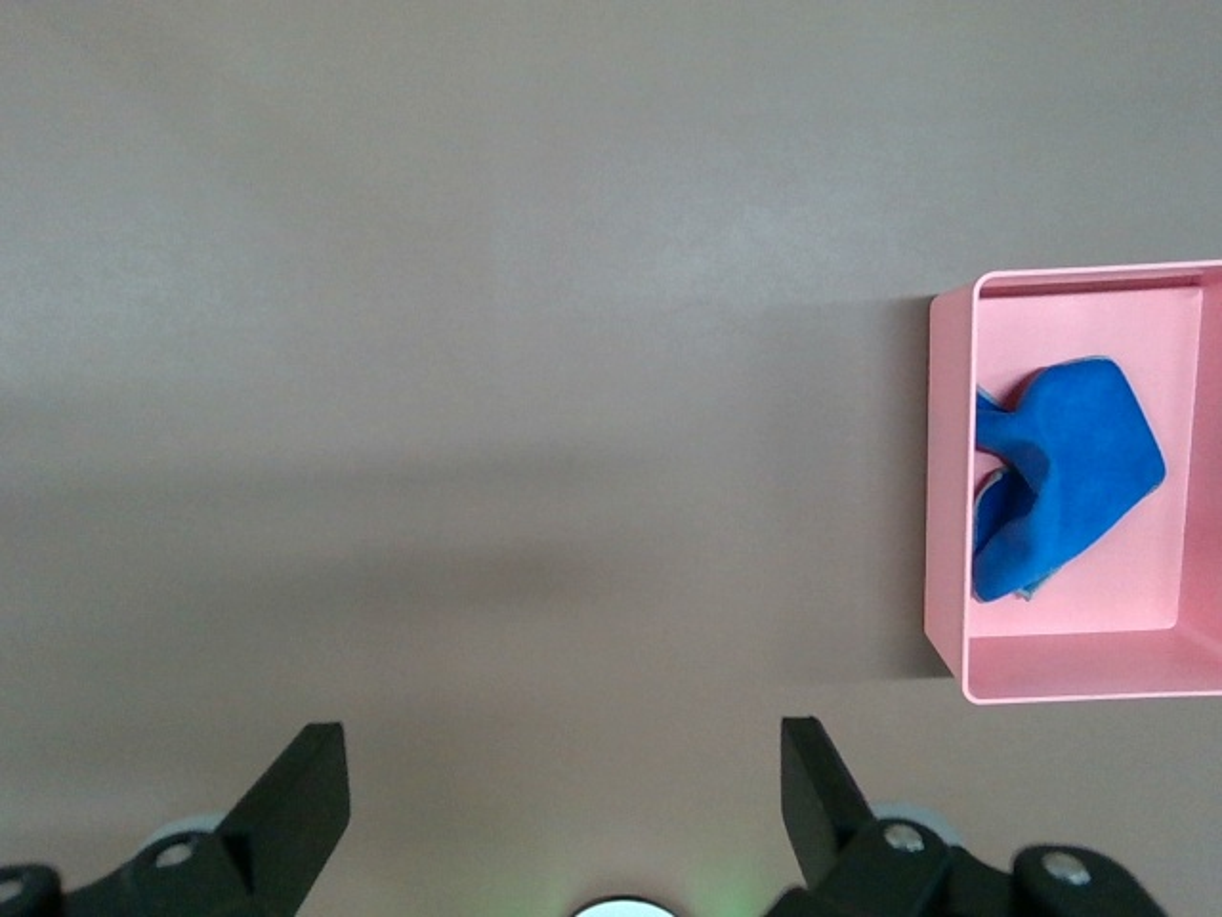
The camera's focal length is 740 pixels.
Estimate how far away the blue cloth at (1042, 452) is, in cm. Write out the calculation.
Physical size ≈ 13.9 cm
Edge pixels: (1020, 392), (1079, 553)
Size in the image = √((1079 - 1020)² + (553 - 392)²) = 171 px
Distance from the camera = focal length · physical size / size in the image = 740 · 13.9 / 171 = 60.2 cm
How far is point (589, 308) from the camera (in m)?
0.62
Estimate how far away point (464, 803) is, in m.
0.70
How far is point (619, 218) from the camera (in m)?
0.61
